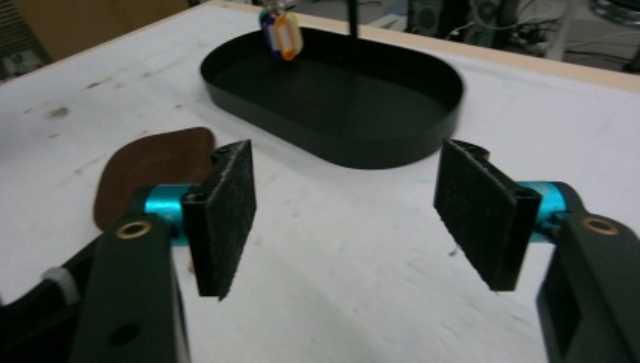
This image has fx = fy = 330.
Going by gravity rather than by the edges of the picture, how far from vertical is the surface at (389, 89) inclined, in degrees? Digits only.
89
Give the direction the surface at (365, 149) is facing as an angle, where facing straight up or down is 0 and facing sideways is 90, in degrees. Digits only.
88
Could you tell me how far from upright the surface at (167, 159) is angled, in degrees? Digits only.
88
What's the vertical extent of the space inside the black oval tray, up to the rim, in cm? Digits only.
2.8
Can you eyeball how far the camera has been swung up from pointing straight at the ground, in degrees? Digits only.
45
